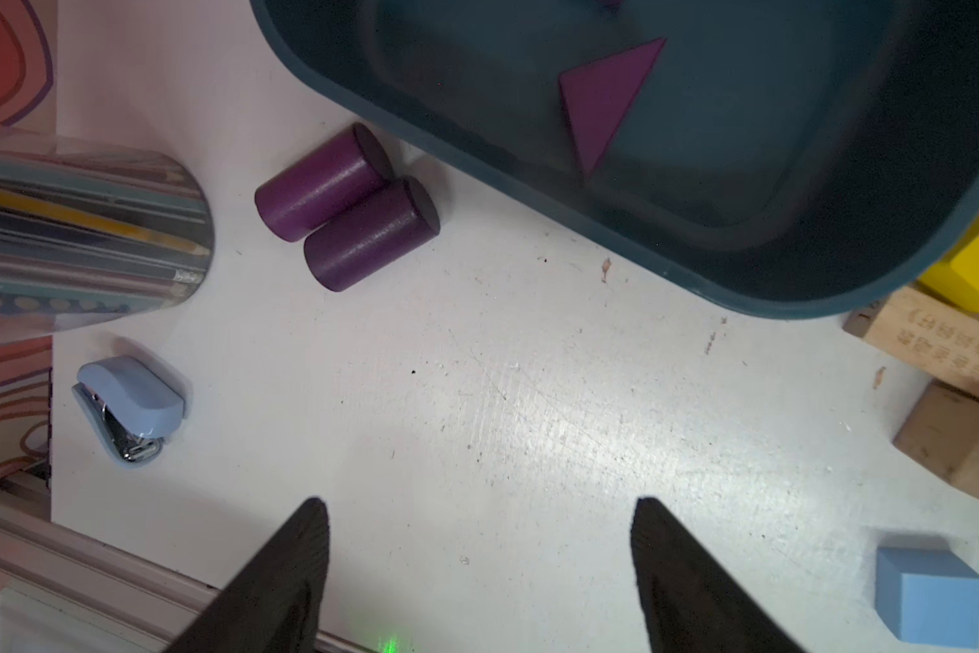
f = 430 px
A speaker who always confuses left and right asks for 'the right one' of the tan block near <890, 323> and the triangular prism in this picture. Which do they actually want, the tan block near <890, 323> or the triangular prism?
The triangular prism
Passing an item from the spot of the triangular prism to the spot of the tan block near <890, 323>, which image direction does it move: left or right?
Right
Which of the tan block near <890, 323> or the triangular prism survives longer if the picture is cropped upward from its bottom?
The triangular prism
To slide the teal storage bin near <882, 35> toward the centre of the photo, which side of it should I push, right or left?
Right
Rotating the picture 90 degrees counterclockwise, which would sit farther left, the triangular prism or the tan block near <890, 323>?
The triangular prism
If this photo were placed immediately to the left of another photo, would the teal storage bin near <882, 35> be closer to the join than to this photo's outer edge?
Yes
